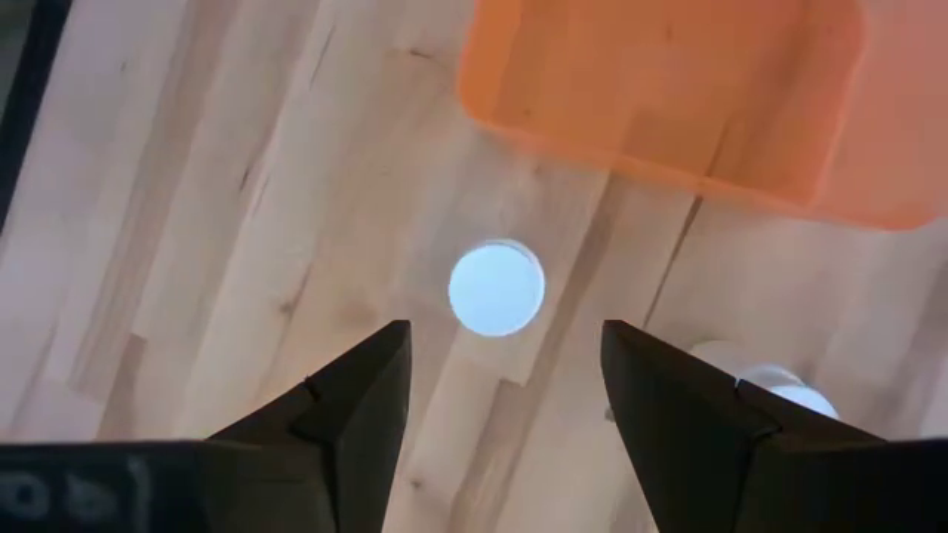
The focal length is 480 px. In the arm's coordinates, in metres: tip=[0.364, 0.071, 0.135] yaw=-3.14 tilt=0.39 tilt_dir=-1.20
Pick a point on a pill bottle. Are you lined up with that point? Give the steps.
Pill bottle: at (496, 289)
Going straight down, the gripper lands at: (527, 314)
Offset right in the picture ~ -0.012 m
Offset up in the picture ~ 0.010 m
Picture right, in the arm's axes = (cos(yaw), sin(yaw)) = (cos(-3.14), sin(-3.14)) = (-1.000, -0.002)
Picture up, in the arm's axes = (-sin(yaw), cos(yaw)) = (0.002, -1.000)
Move = offset right * picture right + offset up * picture up = -0.012 * (-1.000, -0.002) + 0.010 * (0.002, -1.000) = (0.012, -0.010) m
Target = tip + move = (0.364, 0.071) + (0.012, -0.010) = (0.376, 0.061) m
Length of the move = sqrt(0.012**2 + (-0.010)**2) = 0.016 m
Lined up (within 0.02 m)? 0.016 < 0.02, so yes
